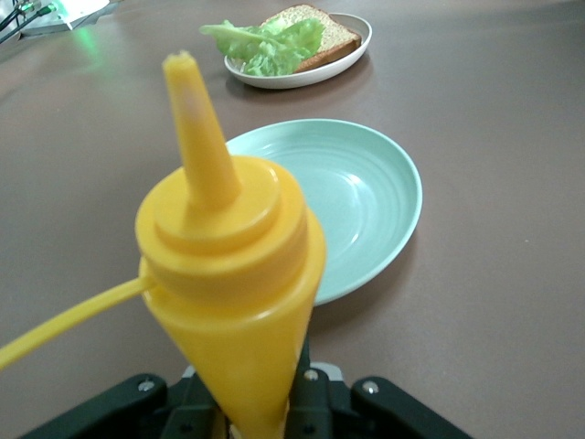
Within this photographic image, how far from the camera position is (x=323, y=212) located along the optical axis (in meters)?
0.278

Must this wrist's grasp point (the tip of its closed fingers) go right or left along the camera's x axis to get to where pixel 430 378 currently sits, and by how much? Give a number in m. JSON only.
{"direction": "right", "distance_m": 0.083}

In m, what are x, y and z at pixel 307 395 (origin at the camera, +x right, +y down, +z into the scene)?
(0.004, 0.052, 0.106)

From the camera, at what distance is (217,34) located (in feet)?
1.540

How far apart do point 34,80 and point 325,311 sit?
73.2 centimetres

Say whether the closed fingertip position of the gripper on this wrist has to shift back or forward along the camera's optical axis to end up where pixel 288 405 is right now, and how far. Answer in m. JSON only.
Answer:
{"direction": "back", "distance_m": 0.053}

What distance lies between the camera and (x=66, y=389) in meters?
0.224

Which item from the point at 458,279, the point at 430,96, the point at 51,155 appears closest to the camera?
the point at 458,279

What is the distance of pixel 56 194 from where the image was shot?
14.95 inches

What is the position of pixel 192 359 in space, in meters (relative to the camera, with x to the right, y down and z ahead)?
(-0.024, 0.032, 0.082)

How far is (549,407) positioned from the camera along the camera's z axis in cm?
16.9

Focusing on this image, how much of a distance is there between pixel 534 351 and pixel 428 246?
3.35 inches

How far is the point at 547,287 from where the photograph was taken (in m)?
0.208

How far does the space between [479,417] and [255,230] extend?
0.173 m

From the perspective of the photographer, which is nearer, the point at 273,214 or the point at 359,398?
the point at 273,214

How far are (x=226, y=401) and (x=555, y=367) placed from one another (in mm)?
176

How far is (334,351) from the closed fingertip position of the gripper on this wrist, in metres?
0.058

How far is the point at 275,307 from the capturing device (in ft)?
0.236

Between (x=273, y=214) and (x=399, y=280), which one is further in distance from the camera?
(x=399, y=280)

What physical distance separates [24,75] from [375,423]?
87.4 centimetres

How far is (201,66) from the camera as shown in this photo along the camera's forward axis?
544 mm

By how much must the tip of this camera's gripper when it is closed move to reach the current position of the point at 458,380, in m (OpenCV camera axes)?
(0.097, 0.024, 0.021)

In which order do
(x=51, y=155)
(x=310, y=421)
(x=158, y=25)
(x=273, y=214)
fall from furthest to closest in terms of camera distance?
(x=158, y=25)
(x=51, y=155)
(x=310, y=421)
(x=273, y=214)

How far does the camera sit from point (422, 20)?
1.643 ft

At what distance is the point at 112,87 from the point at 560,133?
589mm

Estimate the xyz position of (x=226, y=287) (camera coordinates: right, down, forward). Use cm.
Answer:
(-1.3, 1.2, 6.6)

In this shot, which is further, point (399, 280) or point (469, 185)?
point (469, 185)
